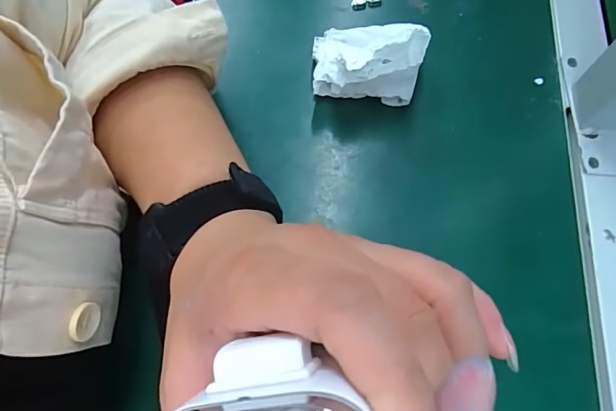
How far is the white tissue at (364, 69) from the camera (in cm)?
31.3
